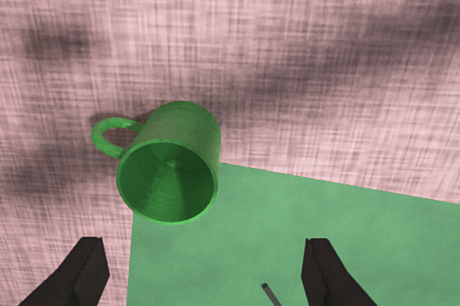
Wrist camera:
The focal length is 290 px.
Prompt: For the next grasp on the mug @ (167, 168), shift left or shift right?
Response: left

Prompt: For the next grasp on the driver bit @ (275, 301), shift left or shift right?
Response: right

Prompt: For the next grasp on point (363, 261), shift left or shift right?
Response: right

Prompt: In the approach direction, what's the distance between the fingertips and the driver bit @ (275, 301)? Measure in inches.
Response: 7.1 in

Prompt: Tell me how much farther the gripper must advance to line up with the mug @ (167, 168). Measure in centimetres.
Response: 17.6 cm

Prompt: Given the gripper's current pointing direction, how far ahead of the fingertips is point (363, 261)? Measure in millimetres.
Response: 186 mm

